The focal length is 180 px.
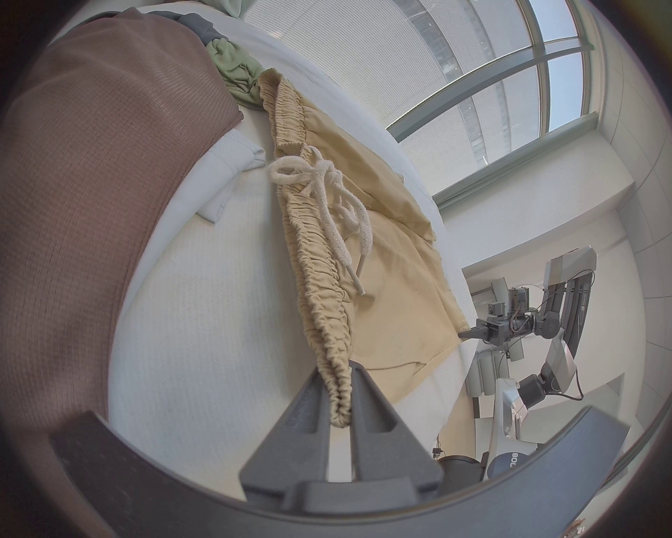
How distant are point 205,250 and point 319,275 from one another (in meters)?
0.066

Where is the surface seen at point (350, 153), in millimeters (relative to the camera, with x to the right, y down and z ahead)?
(15, -122, 171)

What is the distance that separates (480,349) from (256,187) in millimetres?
2869

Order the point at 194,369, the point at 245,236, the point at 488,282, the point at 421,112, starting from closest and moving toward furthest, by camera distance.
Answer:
the point at 194,369 → the point at 245,236 → the point at 421,112 → the point at 488,282

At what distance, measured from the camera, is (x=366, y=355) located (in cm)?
14.0

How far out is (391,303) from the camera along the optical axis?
18.9 centimetres

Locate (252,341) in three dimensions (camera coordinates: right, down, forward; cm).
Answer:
(-4.5, 3.9, 8.9)

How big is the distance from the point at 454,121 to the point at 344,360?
180.4 centimetres

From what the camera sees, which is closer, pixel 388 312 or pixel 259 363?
pixel 259 363

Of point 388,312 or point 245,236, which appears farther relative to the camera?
point 388,312

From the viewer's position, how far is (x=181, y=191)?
73 millimetres

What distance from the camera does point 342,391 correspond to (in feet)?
0.204

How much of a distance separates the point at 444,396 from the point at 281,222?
0.365m

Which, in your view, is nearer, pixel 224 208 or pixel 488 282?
pixel 224 208

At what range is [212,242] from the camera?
0.092 meters

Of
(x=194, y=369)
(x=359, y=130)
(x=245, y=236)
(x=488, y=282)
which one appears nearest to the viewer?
(x=194, y=369)

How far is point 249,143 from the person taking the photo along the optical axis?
123mm

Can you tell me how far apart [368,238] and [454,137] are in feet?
5.975

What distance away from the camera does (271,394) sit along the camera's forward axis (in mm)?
83

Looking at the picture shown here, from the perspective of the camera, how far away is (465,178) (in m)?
1.508

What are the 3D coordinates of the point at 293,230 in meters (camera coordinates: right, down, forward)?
(-0.025, -0.023, 0.102)

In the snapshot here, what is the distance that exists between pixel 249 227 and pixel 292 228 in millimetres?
35

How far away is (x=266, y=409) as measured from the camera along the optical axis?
7.8 cm
